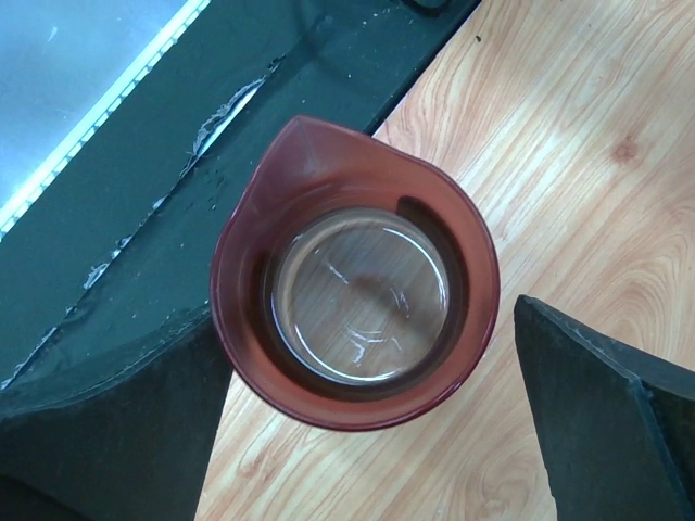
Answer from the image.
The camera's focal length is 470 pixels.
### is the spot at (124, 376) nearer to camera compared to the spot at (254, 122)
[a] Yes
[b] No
a

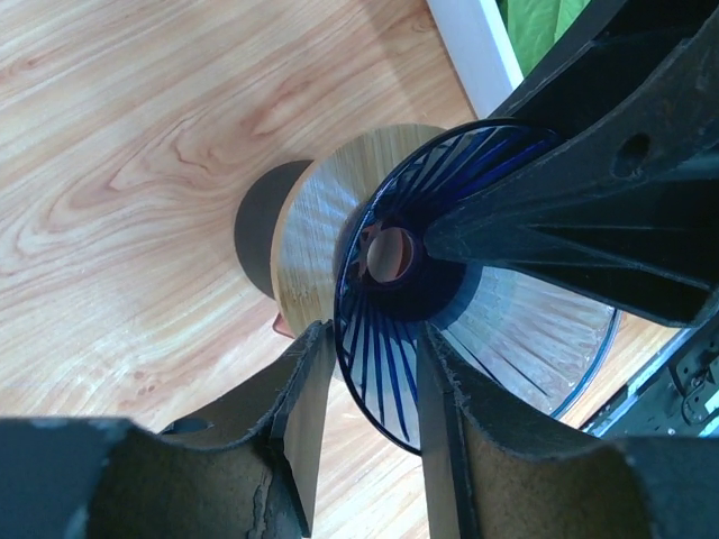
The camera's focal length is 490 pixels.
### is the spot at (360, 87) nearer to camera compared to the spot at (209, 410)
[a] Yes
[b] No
b

